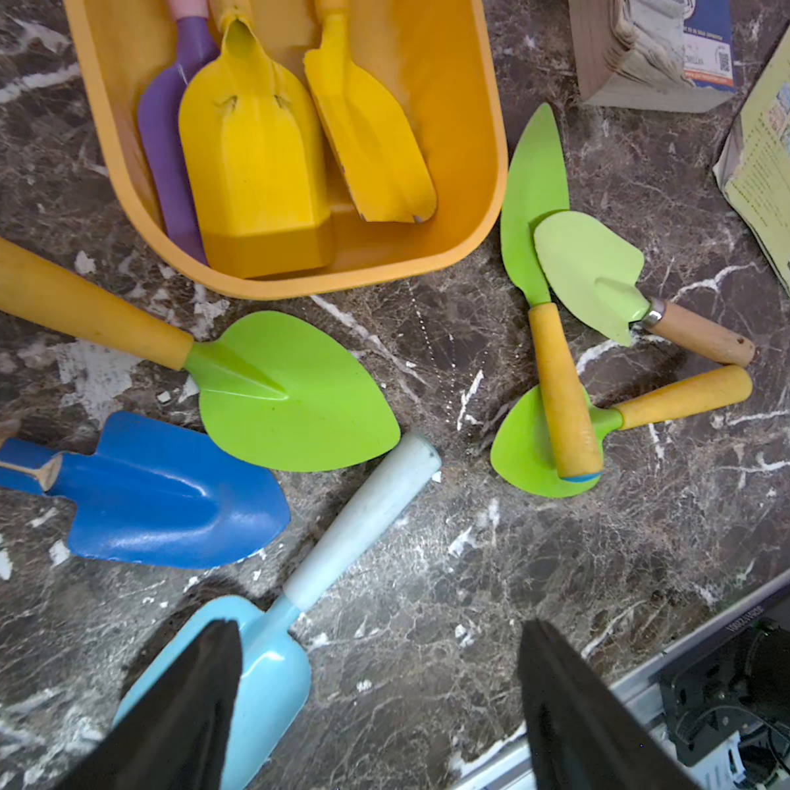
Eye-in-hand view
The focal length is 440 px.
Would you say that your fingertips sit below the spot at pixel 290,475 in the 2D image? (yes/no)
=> Yes.
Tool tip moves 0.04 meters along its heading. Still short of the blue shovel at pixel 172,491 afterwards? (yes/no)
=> Yes
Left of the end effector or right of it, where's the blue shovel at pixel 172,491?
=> Left, judging by the image.
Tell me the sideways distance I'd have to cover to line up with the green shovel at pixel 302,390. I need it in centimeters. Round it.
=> 4 centimeters to the left, more or less.
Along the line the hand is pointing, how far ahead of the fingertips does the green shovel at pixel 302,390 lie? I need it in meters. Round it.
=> Around 0.14 meters to go.
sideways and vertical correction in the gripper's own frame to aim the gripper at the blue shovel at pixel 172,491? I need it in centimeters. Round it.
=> Shift 10 centimeters to the left and 4 centimeters down.
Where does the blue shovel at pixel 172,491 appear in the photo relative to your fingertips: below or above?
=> The blue shovel at pixel 172,491 appears above the fingertips in the photo.
